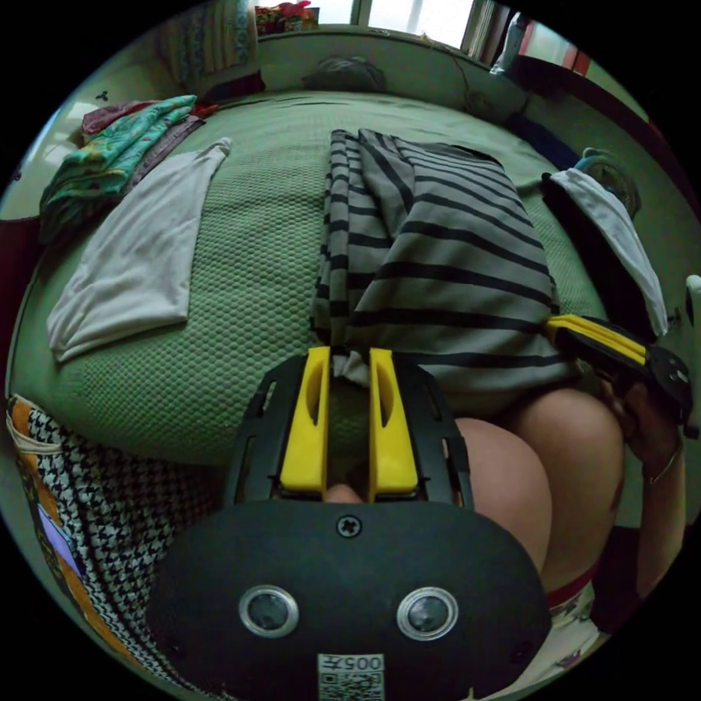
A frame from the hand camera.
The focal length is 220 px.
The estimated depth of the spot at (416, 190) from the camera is 0.210 meters.
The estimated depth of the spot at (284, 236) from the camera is 0.231 meters.
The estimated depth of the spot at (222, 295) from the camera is 0.208 meters.
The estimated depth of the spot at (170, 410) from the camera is 0.178 meters.
